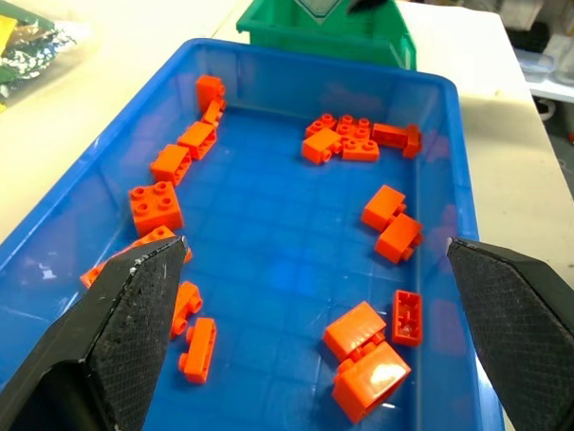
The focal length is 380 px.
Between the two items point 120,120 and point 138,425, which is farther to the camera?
point 120,120

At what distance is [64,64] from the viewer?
41.4 centimetres

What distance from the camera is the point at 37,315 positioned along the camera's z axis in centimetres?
19.6

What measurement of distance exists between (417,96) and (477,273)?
0.902 feet

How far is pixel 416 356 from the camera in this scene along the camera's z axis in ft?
0.679

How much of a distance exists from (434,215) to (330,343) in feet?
0.360

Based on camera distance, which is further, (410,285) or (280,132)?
(280,132)

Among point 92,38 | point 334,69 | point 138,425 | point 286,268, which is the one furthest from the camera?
point 92,38

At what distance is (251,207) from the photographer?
28.1 cm

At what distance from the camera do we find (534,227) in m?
0.299

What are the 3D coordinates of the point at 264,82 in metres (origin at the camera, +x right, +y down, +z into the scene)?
(-0.021, -0.122, 0.344)

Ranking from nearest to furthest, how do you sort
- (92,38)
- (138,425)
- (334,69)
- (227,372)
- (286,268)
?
(138,425) → (227,372) → (286,268) → (334,69) → (92,38)

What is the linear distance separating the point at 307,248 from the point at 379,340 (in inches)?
3.15

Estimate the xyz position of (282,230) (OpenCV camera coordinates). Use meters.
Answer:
(-0.003, 0.010, 0.268)

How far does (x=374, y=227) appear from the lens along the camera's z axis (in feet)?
0.890

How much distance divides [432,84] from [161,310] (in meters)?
0.311

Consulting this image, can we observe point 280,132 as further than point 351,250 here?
Yes

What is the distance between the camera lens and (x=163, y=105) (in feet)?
0.964

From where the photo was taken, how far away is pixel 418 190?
0.963 ft

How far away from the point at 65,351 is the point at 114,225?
21.2cm

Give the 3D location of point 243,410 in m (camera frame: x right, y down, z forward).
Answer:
(-0.022, 0.100, 0.188)

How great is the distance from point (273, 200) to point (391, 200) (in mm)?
87

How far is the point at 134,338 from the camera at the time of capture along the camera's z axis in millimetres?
68
